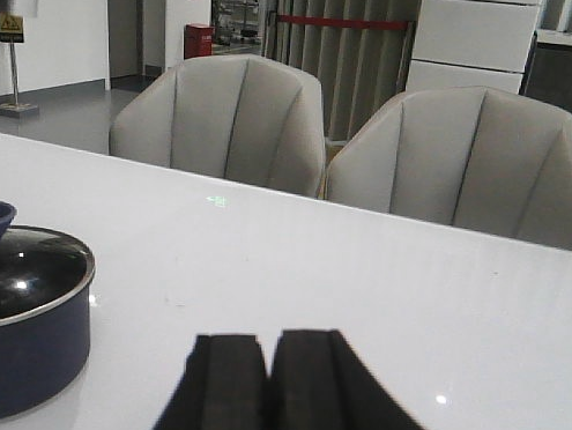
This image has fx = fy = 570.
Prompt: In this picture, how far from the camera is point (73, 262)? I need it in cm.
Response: 47 centimetres

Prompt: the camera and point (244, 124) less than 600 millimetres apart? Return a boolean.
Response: false

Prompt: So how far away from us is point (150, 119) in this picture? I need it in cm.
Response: 126 centimetres

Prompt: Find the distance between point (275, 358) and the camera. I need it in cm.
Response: 11 centimetres

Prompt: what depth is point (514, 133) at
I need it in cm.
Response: 111 centimetres

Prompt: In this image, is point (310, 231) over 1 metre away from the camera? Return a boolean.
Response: false

